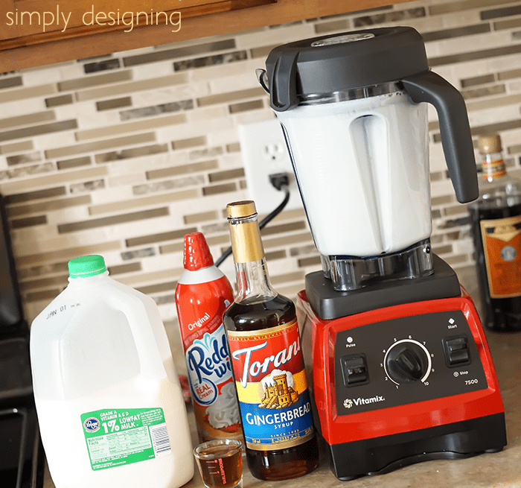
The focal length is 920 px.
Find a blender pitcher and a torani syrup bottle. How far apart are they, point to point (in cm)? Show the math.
Blender pitcher: at (368, 147), depth ~ 94.7 cm
Torani syrup bottle: at (266, 361), depth ~ 96.0 cm
Difference in the image plane ~ 24.5 cm
Depth difference = 96.0 - 94.7 = 1.3 cm
Straight-line distance = sqrt(difference in the image plane**2 + depth difference**2) = sqrt(24.5**2 + 1.3**2) = 24.5 cm
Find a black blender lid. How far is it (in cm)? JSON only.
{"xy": [343, 62], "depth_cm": 89.7}
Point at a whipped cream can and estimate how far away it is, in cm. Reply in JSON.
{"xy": [207, 341], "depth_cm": 102.6}
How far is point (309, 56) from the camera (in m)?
0.903
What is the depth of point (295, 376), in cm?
97.3
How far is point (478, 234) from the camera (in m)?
1.235
